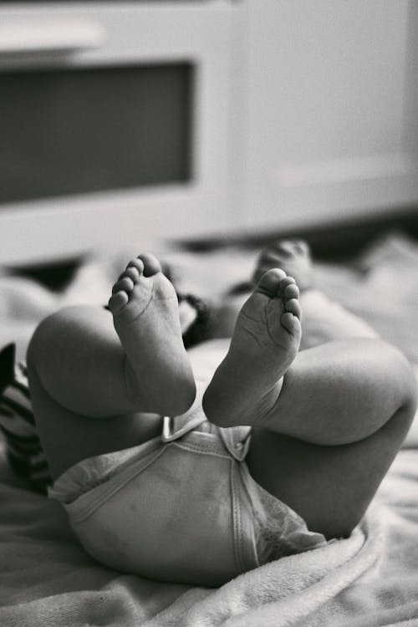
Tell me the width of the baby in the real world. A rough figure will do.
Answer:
25 centimetres
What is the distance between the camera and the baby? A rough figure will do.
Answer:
89 centimetres
